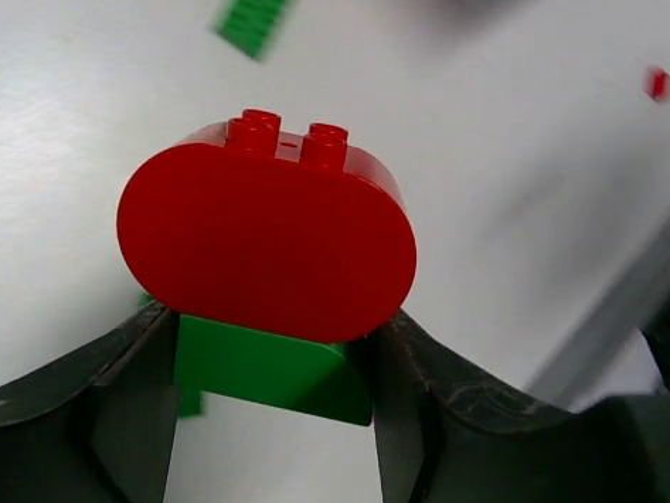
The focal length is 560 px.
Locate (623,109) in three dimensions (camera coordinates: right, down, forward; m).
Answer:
(0.255, -0.126, 0.506)

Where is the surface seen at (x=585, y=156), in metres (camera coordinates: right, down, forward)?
(0.207, -0.079, 0.474)

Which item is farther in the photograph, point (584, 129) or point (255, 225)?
point (584, 129)

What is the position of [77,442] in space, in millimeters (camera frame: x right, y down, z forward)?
(-37, 27, 77)

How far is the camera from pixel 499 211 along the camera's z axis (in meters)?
0.418

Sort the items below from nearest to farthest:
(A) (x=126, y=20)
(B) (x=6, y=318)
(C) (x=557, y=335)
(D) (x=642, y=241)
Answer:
(B) (x=6, y=318)
(A) (x=126, y=20)
(C) (x=557, y=335)
(D) (x=642, y=241)

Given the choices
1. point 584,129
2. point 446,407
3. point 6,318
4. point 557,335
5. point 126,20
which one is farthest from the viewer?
point 584,129

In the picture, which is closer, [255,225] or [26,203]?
[255,225]

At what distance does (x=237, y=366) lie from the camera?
12.7 cm

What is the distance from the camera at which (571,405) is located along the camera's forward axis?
44.6cm

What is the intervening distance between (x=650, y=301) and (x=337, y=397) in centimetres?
47.1

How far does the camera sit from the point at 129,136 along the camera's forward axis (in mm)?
278

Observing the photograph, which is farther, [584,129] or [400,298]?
[584,129]

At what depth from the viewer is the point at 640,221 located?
1.676 feet

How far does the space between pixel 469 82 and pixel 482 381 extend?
35.6cm

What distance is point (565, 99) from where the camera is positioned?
0.465 m

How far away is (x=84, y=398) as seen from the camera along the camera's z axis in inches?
3.11

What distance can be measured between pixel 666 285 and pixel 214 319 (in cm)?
51.8

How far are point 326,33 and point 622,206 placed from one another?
1.025 feet

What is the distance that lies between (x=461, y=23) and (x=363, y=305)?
1.140ft

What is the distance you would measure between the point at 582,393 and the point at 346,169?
41.2 cm

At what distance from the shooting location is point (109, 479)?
89mm

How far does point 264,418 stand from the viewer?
1.020 feet
